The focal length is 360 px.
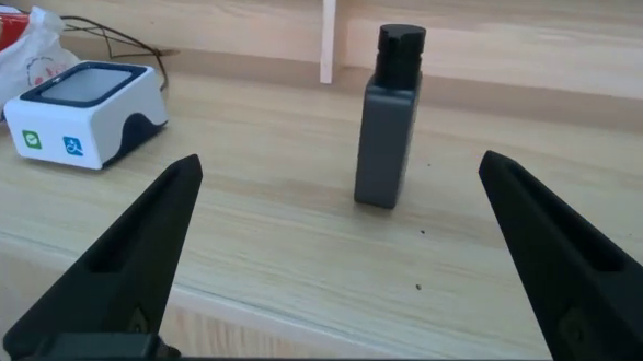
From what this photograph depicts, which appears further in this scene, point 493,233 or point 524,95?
point 524,95

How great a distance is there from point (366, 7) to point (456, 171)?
0.312 metres

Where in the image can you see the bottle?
(390, 120)

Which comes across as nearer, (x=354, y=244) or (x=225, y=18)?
(x=354, y=244)

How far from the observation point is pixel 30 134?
0.311 metres

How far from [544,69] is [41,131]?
0.588 metres

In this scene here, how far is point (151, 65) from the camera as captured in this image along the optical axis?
0.580 meters

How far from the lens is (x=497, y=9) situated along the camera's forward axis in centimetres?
46.5

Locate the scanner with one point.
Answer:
[83,129]

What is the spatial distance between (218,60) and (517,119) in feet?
1.490

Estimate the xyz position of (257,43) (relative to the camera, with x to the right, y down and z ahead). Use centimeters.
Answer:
(-10.7, -23.3, 60.2)

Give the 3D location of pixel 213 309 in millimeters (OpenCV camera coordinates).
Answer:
(-67, 79, 220)

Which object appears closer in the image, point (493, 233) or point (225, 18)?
point (493, 233)

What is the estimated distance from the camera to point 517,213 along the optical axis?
10.0 centimetres

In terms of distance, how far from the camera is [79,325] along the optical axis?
0.203 ft

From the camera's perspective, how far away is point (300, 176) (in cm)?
31.7

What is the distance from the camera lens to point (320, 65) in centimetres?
56.8

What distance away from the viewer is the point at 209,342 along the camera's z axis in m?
0.242

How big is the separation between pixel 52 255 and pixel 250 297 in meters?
0.147
